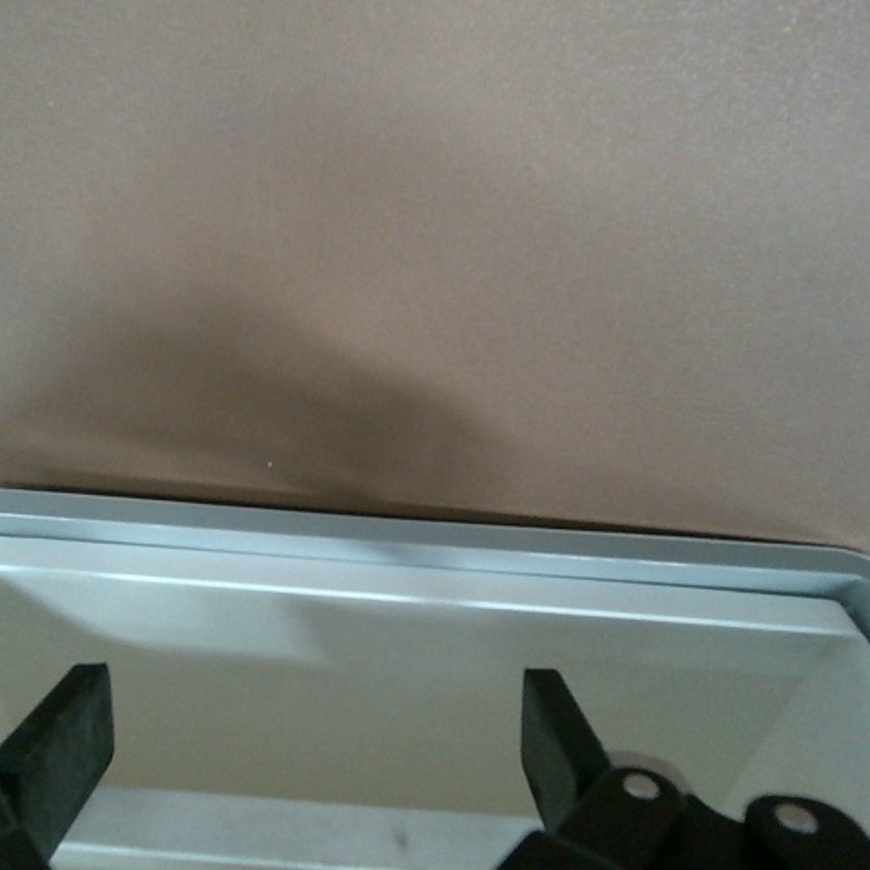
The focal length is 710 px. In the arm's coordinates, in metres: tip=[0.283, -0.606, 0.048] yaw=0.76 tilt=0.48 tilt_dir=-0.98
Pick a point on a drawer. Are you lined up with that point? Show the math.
Drawer: at (374, 617)
Where the gripper would land: (330, 620)
Offset right in the picture: about 0.011 m
Offset up in the picture: about 0.002 m
Picture right, in the arm's axes = (cos(yaw), sin(yaw)) = (cos(0.76), sin(0.76)) = (0.725, 0.689)
Picture up, in the arm's axes = (-sin(yaw), cos(yaw)) = (-0.689, 0.725)
Move = offset right * picture right + offset up * picture up = 0.011 * (0.725, 0.689) + 0.002 * (-0.689, 0.725) = (0.007, 0.009) m
Goal = tip + move = (0.283, -0.606) + (0.007, 0.009) = (0.290, -0.597) m
Length of the move = sqrt(0.007^2 + 0.009^2) = 0.011 m
Lined up (within 0.02 m)? 0.011 < 0.02, so yes
